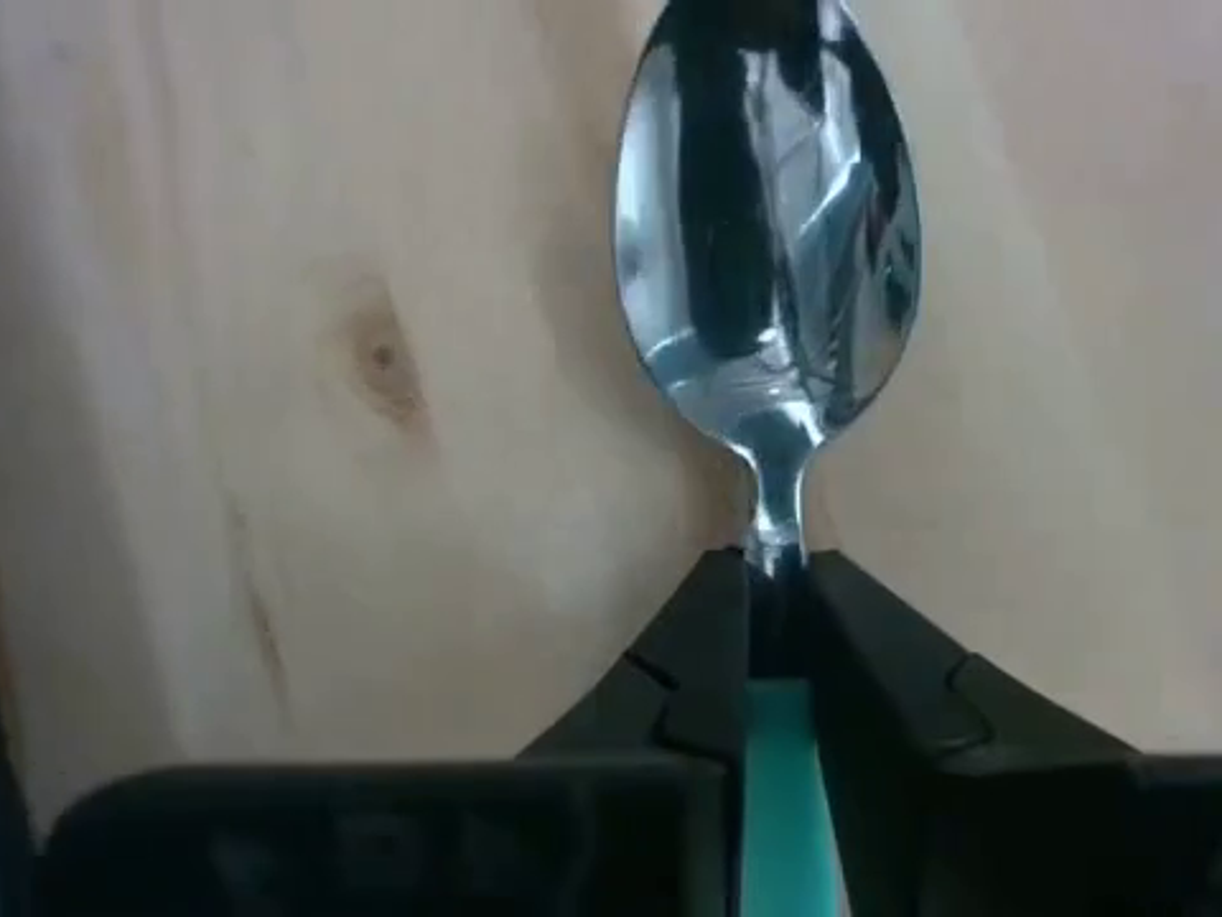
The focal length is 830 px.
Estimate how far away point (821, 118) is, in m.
0.099
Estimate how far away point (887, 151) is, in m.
0.101
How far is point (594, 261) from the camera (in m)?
0.117
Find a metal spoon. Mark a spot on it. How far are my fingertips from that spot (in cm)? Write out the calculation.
Where the fingertips would meet: at (794, 597), depth: about 10.9 cm
Metal spoon: at (765, 182), depth: about 9.9 cm
Forward = object depth - fingertip depth = 9.9 - 10.9 = -1.0 cm
Right of the fingertips: about -0.4 cm
Down from the fingertips: about -5.1 cm
Straight-line distance = sqrt(forward^2 + right^2 + down^2) = sqrt((-1.0)^2 + (-0.4)^2 + (-5.1)^2) = 5.2 cm
